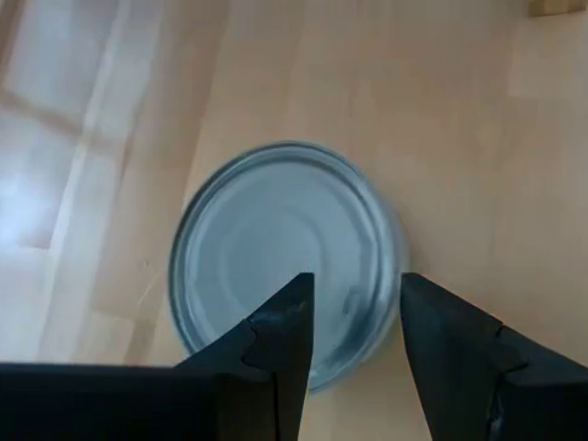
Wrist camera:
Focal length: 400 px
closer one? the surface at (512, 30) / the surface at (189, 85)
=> surface at (512, 30)
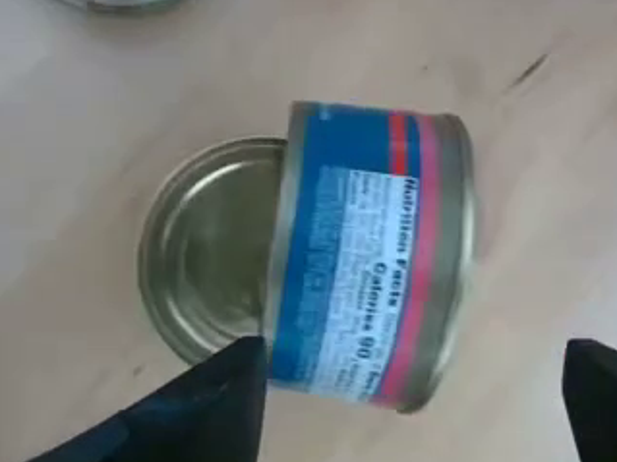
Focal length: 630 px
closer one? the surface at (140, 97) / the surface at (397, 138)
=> surface at (397, 138)
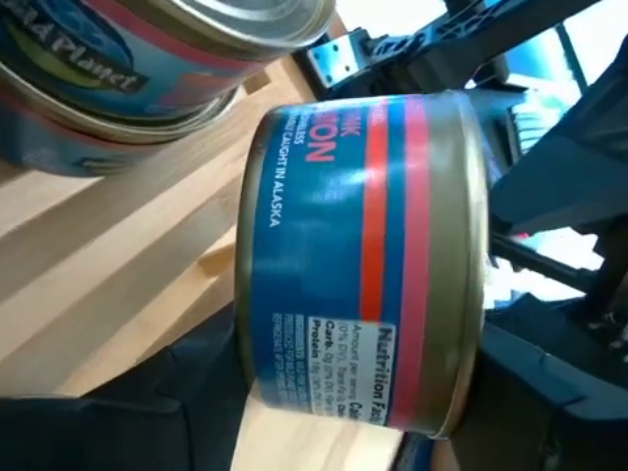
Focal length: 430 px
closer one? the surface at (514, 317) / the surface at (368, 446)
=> surface at (514, 317)
